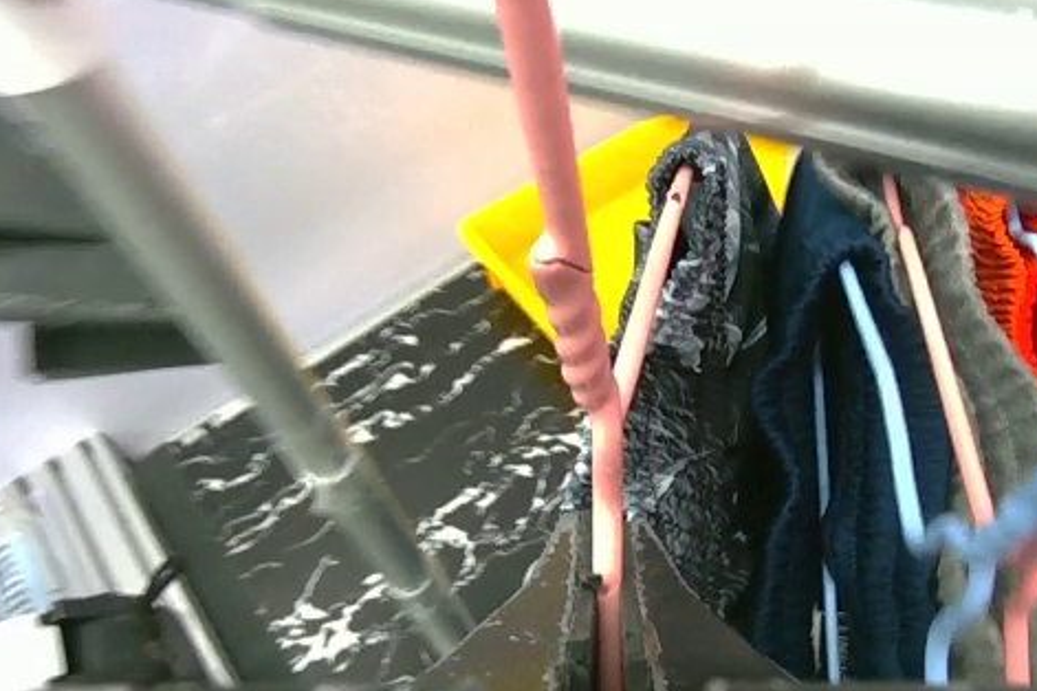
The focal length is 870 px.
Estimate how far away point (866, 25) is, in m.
0.084
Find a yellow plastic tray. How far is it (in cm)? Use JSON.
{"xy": [500, 234], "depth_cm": 82.1}
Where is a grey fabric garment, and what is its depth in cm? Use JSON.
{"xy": [1013, 421], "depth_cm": 23.3}
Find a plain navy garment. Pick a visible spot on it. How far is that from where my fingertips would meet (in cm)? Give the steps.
Where the fingertips would meet: pixel (608, 533), depth ≈ 14.9 cm
Plain navy garment: pixel (886, 586), depth ≈ 24.5 cm
Ahead = object depth − fingertip depth = 24.5 − 14.9 = 9.6 cm
Right of the fingertips ≈ 7.8 cm
Down from the fingertips ≈ 2.8 cm
Straight-line distance = √(ahead² + right² + down²) = √(9.6² + 7.8² + 2.8²) = 12.7 cm
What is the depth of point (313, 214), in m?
0.780
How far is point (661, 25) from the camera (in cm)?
9.4
